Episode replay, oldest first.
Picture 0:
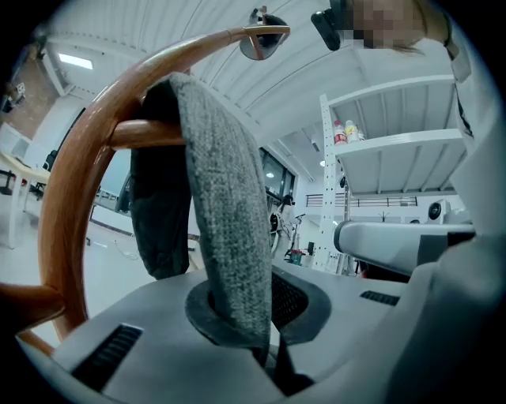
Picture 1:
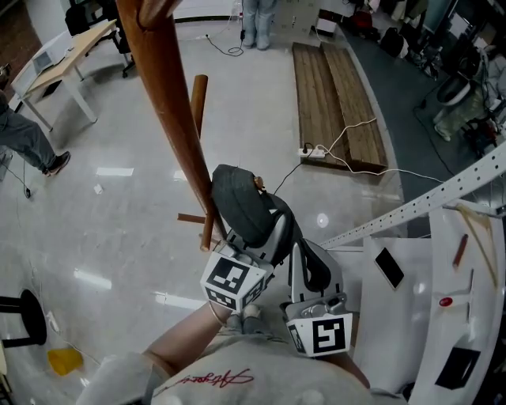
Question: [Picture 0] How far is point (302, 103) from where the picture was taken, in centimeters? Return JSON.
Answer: {"value_cm": 141}

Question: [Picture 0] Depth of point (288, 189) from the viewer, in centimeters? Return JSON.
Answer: {"value_cm": 582}

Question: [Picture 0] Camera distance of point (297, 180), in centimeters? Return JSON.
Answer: {"value_cm": 567}

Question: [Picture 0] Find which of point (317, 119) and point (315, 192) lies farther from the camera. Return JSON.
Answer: {"value": "point (315, 192)"}

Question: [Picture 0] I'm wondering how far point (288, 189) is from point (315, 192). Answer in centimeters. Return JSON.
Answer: {"value_cm": 138}

